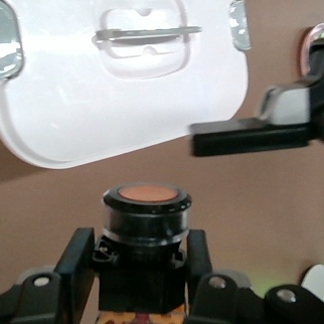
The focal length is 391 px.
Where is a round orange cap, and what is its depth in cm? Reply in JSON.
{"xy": [146, 195], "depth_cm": 14.3}
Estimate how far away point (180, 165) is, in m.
0.644
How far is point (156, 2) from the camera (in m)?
0.415
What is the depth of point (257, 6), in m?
0.780
